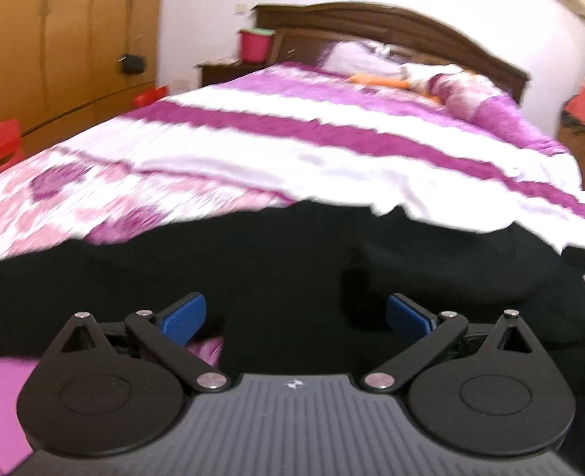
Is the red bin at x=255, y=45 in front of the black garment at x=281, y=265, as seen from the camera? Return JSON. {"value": false}
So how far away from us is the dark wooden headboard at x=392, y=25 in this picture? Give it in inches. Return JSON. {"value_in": 58.0}
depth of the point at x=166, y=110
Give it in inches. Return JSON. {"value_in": 25.2}
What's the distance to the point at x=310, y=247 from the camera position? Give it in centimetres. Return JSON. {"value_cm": 25.6}
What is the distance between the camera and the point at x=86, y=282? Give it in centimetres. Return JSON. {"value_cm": 18.6}
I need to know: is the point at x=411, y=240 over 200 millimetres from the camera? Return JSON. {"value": true}
